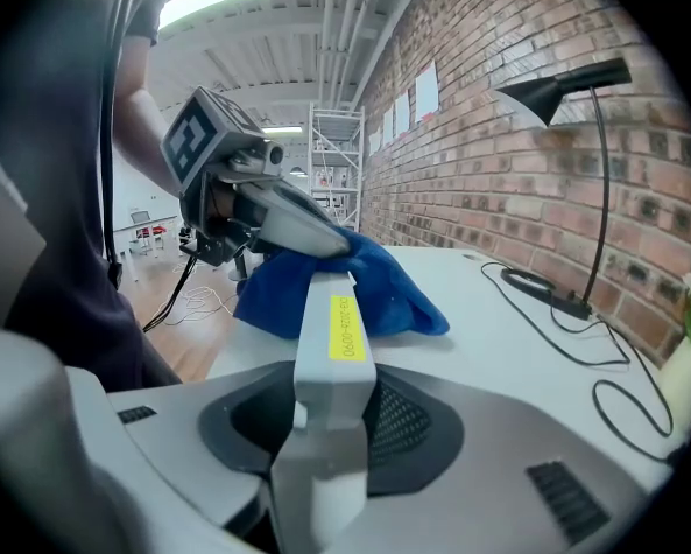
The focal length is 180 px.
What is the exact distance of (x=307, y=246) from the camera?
0.444ft

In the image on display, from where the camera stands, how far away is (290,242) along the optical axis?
0.131 m

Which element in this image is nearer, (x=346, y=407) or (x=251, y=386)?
(x=251, y=386)

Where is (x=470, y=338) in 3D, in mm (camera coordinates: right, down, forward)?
(131, 65, 159)

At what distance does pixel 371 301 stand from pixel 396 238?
107.7 cm

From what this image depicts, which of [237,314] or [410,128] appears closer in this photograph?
[237,314]

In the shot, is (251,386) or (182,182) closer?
(251,386)

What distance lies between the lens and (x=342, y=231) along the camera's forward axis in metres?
0.149

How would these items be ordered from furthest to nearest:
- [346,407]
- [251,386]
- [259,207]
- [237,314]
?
[237,314] > [259,207] > [346,407] > [251,386]

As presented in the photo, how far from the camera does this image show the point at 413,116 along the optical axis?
0.760 m

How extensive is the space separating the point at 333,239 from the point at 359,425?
0.133m

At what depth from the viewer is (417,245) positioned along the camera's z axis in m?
0.901

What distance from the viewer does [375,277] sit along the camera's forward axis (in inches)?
5.95

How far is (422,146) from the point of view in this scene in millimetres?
748

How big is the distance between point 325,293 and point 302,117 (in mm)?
4514

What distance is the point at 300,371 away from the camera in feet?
0.250

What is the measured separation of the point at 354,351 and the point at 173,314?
5.919 ft

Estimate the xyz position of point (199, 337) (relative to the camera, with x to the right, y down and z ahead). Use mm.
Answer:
(-1004, 434, 962)

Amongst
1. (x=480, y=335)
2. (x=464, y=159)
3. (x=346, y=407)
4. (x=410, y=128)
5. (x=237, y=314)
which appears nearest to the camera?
(x=346, y=407)

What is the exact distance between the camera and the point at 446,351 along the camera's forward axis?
145 mm

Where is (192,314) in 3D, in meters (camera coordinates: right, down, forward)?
(-1.259, 0.323, 1.148)

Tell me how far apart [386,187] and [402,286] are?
1344 millimetres

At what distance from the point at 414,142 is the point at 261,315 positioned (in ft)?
3.724
